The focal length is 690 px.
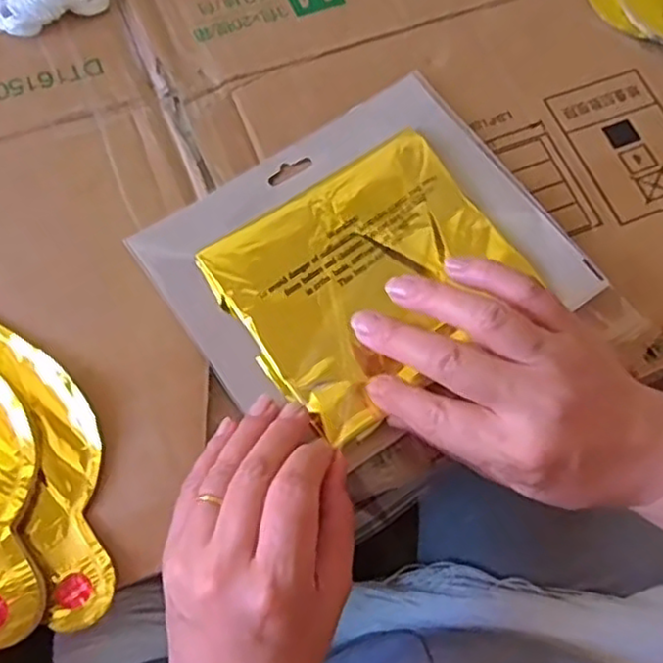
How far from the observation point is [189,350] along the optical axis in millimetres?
343

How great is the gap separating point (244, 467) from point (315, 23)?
0.929ft

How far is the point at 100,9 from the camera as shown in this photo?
0.421 metres

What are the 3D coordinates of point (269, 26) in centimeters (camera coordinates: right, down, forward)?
(-3.9, -18.8, 42.2)

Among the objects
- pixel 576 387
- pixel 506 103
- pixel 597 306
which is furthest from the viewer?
pixel 506 103

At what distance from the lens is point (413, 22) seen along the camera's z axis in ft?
1.403

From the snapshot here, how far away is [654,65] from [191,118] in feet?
0.928

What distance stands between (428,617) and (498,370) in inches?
8.88

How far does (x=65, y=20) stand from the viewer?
1.364ft

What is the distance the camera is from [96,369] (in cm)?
33.6

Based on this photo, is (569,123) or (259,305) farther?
(569,123)

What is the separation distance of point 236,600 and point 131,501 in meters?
0.086

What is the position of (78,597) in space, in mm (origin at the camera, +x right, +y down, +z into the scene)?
(-112, 117, 301)

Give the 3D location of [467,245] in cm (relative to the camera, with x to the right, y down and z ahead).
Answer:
(7.2, -4.6, 37.3)

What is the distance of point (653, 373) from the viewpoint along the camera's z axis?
0.372 meters

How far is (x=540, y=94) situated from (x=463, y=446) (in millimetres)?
236

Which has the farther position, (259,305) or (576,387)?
(259,305)

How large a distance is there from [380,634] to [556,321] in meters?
0.252

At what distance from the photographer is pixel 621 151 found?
41.4cm

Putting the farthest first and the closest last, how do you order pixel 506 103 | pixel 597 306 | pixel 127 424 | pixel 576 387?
pixel 506 103 → pixel 597 306 → pixel 127 424 → pixel 576 387

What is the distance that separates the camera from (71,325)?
0.343 m

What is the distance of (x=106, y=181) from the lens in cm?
37.5

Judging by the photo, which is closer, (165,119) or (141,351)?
(141,351)
